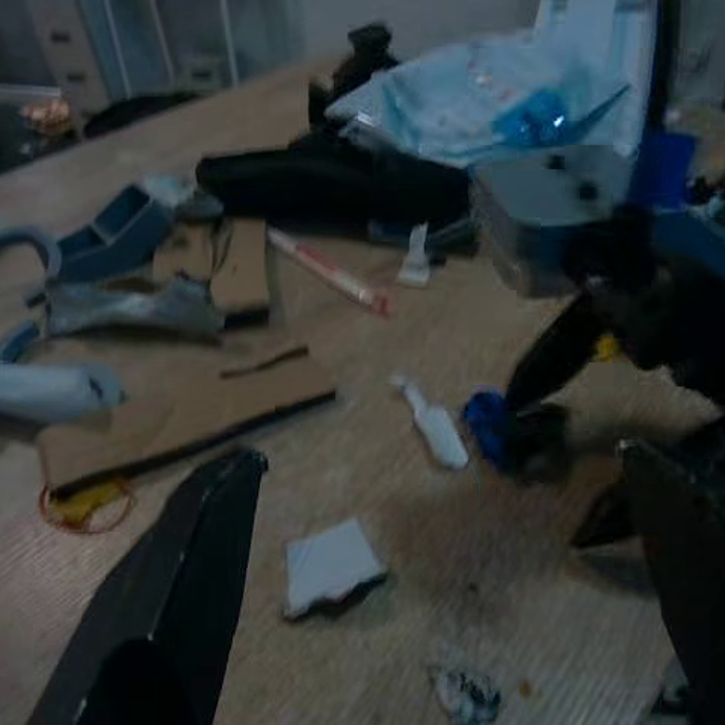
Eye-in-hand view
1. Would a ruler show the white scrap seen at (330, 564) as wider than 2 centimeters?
yes
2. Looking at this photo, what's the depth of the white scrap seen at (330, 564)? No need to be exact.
The white scrap seen at (330, 564) sits 25 centimeters from the camera.
